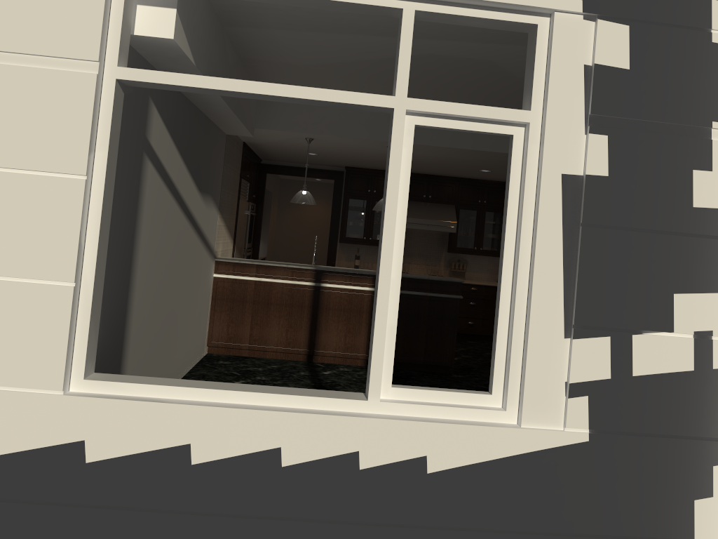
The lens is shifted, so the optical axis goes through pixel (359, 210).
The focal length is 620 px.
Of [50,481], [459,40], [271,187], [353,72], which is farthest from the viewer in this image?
[271,187]

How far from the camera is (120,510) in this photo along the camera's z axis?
3.04 metres

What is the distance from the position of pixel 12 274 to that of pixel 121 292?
0.89 m

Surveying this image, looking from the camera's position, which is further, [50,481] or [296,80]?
[296,80]

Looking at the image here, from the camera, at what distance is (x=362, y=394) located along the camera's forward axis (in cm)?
335

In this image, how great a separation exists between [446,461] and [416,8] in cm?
236

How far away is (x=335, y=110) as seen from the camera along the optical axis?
7.05 meters

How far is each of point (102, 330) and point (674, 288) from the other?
3.20 metres

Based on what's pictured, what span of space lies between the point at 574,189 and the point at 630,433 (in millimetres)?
1313

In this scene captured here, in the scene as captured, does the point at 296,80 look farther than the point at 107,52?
Yes

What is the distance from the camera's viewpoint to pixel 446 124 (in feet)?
11.0

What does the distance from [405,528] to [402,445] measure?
0.42m

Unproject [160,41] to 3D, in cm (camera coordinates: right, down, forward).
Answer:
(-112, -96, 351)

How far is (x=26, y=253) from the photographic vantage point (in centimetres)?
306

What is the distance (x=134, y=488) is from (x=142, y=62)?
245cm

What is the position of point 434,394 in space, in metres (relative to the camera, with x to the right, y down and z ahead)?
(0.40, 0.98, 3.31)

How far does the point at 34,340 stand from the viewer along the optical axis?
3.05 m

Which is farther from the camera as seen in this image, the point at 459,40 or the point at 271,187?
the point at 271,187

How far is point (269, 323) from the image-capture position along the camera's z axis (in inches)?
277

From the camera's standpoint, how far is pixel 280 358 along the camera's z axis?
7089 millimetres

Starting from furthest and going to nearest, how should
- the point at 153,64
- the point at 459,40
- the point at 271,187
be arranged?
the point at 271,187 > the point at 459,40 > the point at 153,64

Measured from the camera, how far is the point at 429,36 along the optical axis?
4.54 meters

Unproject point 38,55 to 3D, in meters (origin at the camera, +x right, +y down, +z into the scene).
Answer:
(-1.60, -0.78, 3.10)
